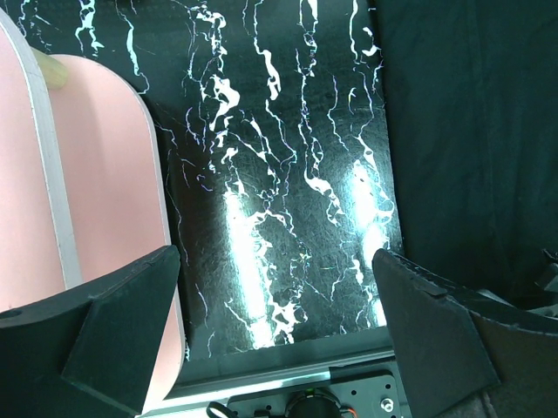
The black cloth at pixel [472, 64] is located 0.341 meters from the end effector's fingertips.
